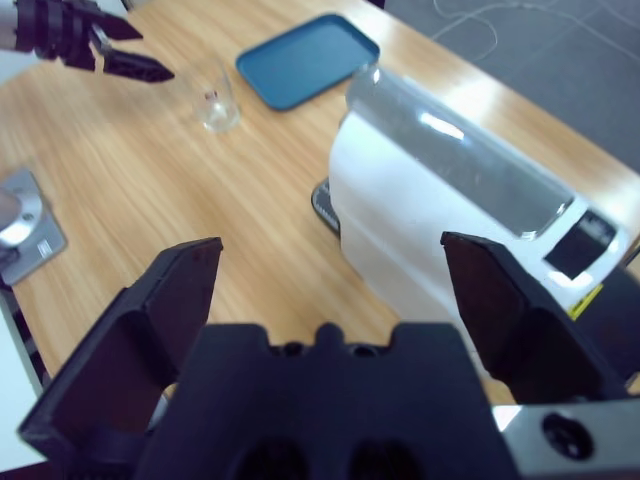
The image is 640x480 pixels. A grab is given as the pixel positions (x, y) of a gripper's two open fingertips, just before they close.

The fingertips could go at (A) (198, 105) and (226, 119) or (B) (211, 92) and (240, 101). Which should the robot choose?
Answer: B

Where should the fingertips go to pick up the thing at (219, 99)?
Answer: [[206, 113], [237, 86]]

